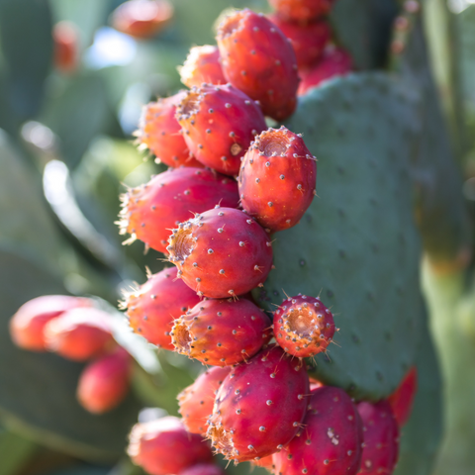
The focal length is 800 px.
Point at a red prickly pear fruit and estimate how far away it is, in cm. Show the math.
Position in the image: (172, 203)
Edges: (120, 226), (231, 178)
Size in pixels = √((231 − 120)² + (226 − 178)²) = 121 px
True size ≈ 6.8 cm
Depth = focal length × true size / size in pixels = 800 × 6.8 / 121 = 45.0 cm
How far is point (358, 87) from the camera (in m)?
0.59
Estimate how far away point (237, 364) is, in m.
0.42
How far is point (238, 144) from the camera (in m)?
0.46
